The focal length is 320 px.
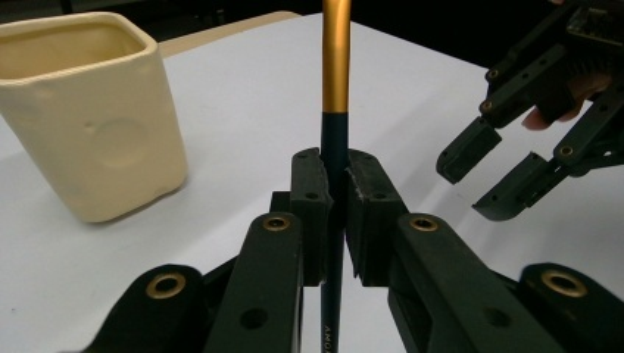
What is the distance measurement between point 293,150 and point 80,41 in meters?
0.174

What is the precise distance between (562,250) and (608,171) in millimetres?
137

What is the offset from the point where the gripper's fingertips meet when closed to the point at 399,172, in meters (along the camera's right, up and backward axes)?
(0.068, 0.005, -0.172)

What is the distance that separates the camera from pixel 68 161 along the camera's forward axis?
175 millimetres

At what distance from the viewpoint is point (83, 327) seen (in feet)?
0.567

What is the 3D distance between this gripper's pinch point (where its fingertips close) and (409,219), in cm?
3.9

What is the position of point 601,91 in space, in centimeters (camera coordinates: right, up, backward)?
(16.4, 4.8, -17.9)

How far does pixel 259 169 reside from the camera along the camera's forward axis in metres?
0.273

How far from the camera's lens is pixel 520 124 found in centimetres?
35.4

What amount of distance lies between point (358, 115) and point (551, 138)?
20.6 cm

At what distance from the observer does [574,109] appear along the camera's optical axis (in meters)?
0.192

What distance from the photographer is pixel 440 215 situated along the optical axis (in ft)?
0.824

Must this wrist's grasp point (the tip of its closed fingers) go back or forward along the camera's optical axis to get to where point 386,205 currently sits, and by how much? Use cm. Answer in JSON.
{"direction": "back", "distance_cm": 3.4}

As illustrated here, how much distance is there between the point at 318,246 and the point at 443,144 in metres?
0.275

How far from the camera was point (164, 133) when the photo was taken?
0.673 feet

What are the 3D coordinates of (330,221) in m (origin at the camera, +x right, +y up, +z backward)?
(0.006, -0.014, -0.097)

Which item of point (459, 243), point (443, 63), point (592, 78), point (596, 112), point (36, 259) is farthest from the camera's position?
point (443, 63)

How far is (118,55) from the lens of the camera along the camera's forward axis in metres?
0.226

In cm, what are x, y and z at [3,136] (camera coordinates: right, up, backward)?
(-27.2, 3.6, -28.0)

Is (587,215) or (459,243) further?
(587,215)

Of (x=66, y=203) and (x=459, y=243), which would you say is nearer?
(x=459, y=243)

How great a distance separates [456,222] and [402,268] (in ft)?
0.634

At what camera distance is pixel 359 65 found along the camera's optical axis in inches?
17.05

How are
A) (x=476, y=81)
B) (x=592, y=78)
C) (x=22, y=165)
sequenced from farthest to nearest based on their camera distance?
(x=476, y=81) > (x=22, y=165) > (x=592, y=78)

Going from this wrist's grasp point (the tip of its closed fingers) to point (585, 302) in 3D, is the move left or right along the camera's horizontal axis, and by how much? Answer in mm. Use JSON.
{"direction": "right", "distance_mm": 37}

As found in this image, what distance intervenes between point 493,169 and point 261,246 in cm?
29.3

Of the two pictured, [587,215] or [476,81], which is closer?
[587,215]
